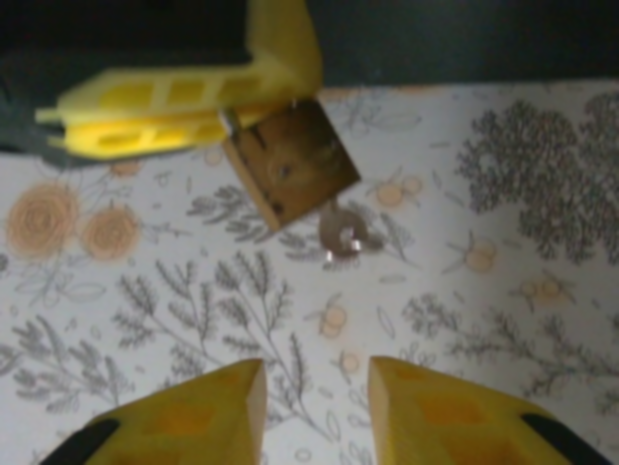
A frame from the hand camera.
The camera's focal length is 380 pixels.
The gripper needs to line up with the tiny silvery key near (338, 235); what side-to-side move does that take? 1.2 cm to the right
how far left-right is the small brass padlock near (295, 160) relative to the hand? 0.5 cm to the left
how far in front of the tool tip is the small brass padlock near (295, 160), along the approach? about 2.2 cm
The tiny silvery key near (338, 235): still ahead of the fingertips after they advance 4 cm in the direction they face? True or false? true
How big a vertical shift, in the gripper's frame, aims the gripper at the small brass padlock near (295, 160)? 4.8 cm up
